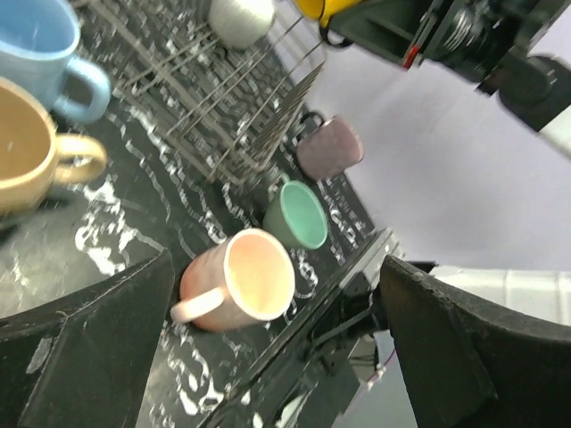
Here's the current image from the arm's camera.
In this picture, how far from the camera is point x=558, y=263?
Approximately 62.9 centimeters
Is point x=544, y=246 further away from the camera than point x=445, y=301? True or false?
True
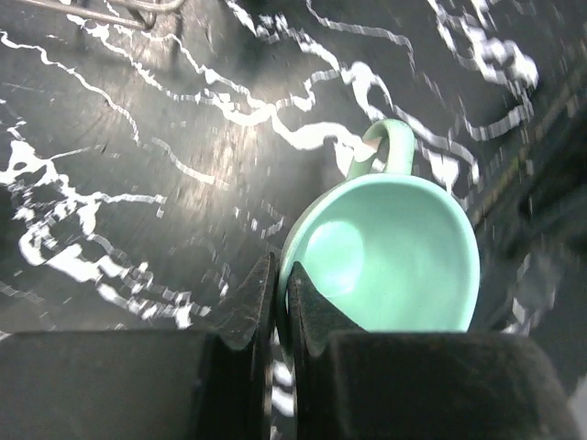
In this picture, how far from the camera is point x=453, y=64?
Approximately 22.2 centimeters
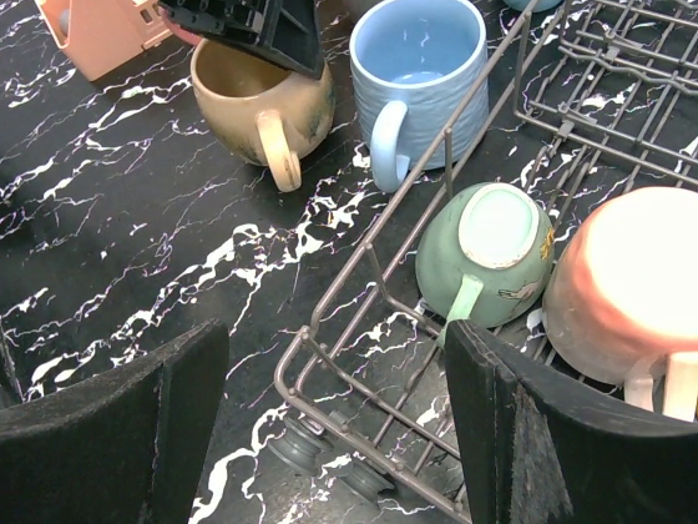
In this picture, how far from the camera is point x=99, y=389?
Approximately 8.8 centimeters
